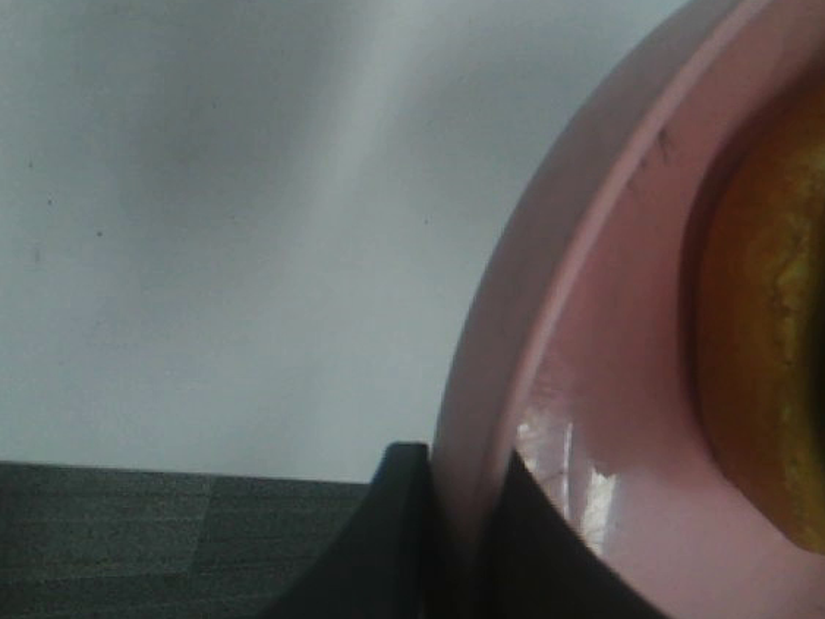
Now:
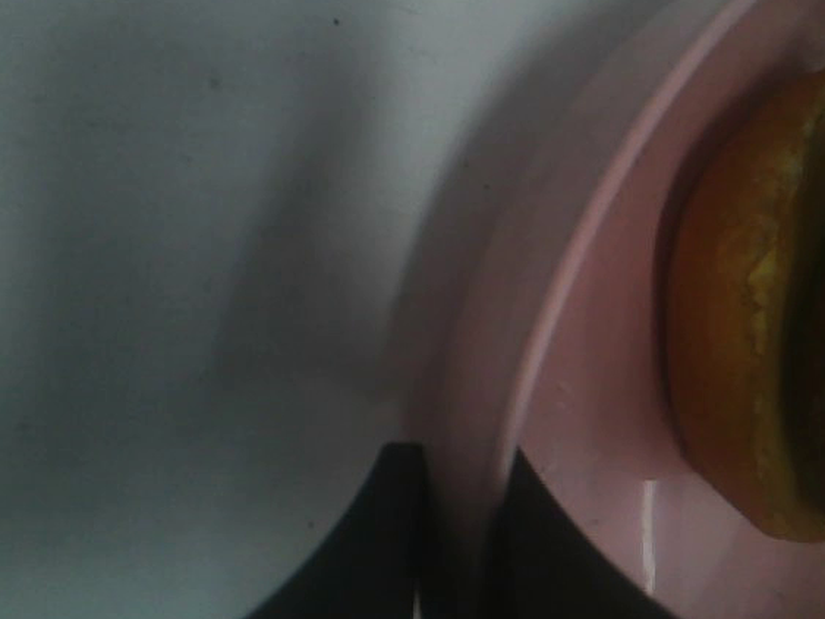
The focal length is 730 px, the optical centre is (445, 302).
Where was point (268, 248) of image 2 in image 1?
out of view
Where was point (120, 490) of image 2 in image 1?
out of view
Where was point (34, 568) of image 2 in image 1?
out of view
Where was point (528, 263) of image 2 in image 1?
moved
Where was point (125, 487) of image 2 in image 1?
out of view
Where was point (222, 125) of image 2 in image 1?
out of view
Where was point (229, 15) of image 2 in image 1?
out of view
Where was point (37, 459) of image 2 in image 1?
out of view
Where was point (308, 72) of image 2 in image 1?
out of view
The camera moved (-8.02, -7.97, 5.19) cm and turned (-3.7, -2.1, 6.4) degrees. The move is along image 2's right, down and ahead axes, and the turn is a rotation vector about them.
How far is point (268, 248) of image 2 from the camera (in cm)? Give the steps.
Match in image 1: out of view, so can't triangulate
Estimated depth ≈ 12.5 cm
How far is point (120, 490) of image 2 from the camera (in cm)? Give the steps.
Match in image 1: out of view, so can't triangulate
Estimated depth ≈ 11.9 cm
